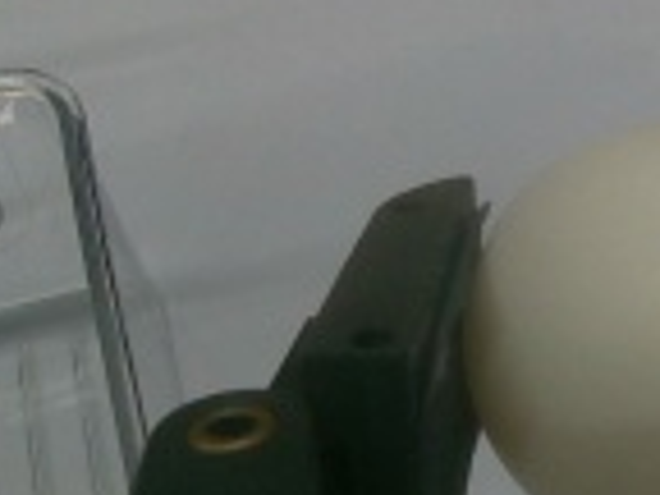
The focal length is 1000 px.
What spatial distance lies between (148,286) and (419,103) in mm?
73

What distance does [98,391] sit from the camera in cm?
21.7

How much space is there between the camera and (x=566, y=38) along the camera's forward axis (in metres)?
0.24

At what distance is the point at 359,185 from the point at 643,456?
161mm

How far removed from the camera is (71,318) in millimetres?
222

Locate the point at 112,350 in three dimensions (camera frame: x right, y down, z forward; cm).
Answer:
(-2.7, 1.3, 14.3)

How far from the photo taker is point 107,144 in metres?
0.24

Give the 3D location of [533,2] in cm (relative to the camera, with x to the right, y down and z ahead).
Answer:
(5.2, -6.3, 25.0)

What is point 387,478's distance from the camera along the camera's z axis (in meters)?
0.07

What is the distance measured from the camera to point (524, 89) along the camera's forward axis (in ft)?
0.79

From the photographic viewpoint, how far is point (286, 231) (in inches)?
8.98

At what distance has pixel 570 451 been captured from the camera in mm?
78

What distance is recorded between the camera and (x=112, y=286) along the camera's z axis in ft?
0.48

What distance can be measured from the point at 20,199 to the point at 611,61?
0.14 metres

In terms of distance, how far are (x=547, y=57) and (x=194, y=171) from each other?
8.8cm

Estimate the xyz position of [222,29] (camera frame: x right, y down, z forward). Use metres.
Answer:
(-0.024, -0.053, 0.251)

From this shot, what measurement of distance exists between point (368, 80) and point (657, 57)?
2.88 inches
